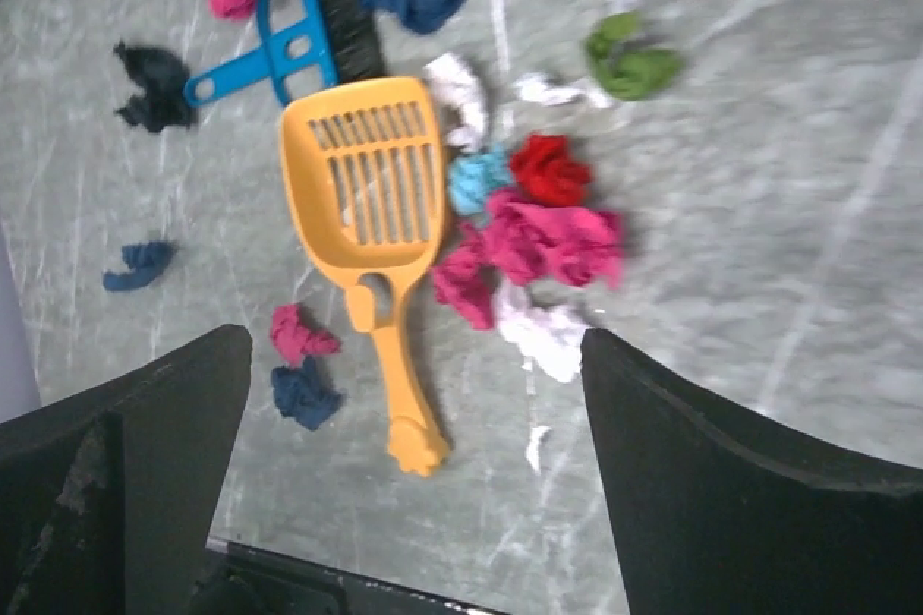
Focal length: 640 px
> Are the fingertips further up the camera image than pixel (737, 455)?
Yes
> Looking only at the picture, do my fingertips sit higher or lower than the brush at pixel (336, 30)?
Lower
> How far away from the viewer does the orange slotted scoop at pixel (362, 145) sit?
15.0 in
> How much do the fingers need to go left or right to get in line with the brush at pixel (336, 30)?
Left: 2.2 in
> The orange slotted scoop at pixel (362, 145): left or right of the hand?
Left
